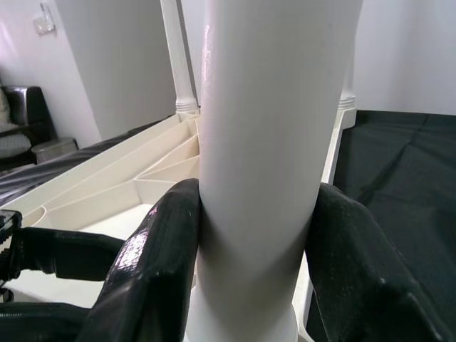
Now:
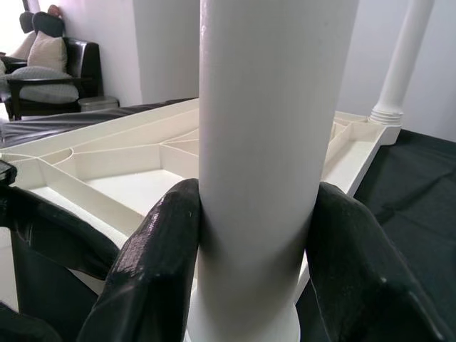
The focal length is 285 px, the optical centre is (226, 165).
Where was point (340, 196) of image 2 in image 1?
on the gripper
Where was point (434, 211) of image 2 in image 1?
[407, 181]
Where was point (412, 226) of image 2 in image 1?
[392, 201]
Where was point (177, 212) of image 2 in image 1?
on the gripper
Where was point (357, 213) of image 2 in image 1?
on the gripper
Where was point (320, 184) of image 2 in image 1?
on the gripper
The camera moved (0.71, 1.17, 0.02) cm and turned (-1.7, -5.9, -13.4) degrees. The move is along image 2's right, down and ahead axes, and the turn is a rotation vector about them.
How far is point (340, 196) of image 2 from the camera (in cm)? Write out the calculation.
In image 1: it moves with the camera, so can't triangulate
Depth: about 7.7 cm
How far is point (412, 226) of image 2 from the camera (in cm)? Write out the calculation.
In image 1: (392, 201)
Lens distortion: small
Without the rotation = (392, 201) rotated by (1.7, 5.9, 13.4) degrees = (420, 238)
Disparity in y = 238 - 226 = 12 px
Pixels from centre = 238 - 165 = 73 px
Depth = (focal length * move down - pixels from centre * move ahead) / disparity = (285 * 1.17 - 73 * 0.02) / 12 = (333.45 - 1.46) / 12 = 331.99 / 12 = 27.7 cm
